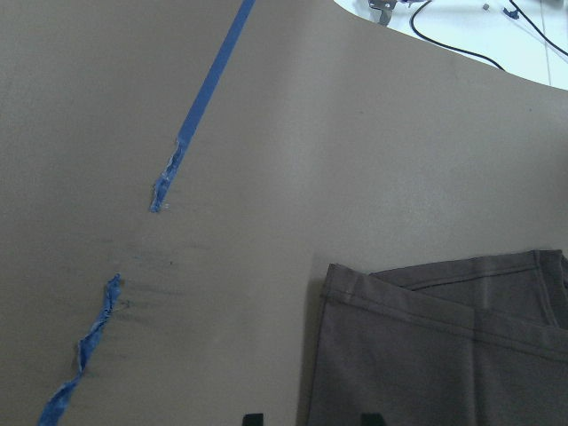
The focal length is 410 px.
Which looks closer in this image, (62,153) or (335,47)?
(62,153)

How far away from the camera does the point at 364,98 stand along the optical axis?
0.347 m

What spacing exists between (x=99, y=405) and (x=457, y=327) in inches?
8.55

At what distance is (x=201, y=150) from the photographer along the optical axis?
290 mm

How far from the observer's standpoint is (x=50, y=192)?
0.254 meters

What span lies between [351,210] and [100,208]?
167 mm

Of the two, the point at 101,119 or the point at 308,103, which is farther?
the point at 308,103

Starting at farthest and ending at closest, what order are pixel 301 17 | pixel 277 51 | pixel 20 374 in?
pixel 301 17 > pixel 277 51 > pixel 20 374

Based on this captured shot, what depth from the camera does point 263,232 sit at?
27.3 cm

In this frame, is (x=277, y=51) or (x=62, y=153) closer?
(x=62, y=153)

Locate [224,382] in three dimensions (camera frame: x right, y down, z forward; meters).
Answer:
(-0.033, 0.092, 0.228)

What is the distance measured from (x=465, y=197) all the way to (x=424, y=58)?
0.149 meters

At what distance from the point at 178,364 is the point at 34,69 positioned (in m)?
0.229

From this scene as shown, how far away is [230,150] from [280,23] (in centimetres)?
14.6

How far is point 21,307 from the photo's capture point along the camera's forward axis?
0.223 meters

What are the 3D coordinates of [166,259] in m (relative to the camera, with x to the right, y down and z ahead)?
(-0.072, 0.027, 0.251)

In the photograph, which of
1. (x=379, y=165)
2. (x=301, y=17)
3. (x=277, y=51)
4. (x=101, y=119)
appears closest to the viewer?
(x=101, y=119)

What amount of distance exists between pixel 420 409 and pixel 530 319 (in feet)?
0.359

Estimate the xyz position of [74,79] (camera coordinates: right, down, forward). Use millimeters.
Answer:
(-150, -97, 294)

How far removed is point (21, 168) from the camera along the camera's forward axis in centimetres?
25.7

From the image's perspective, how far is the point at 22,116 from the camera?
0.895ft

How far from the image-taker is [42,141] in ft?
0.879

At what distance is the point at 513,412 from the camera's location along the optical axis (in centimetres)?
25.3
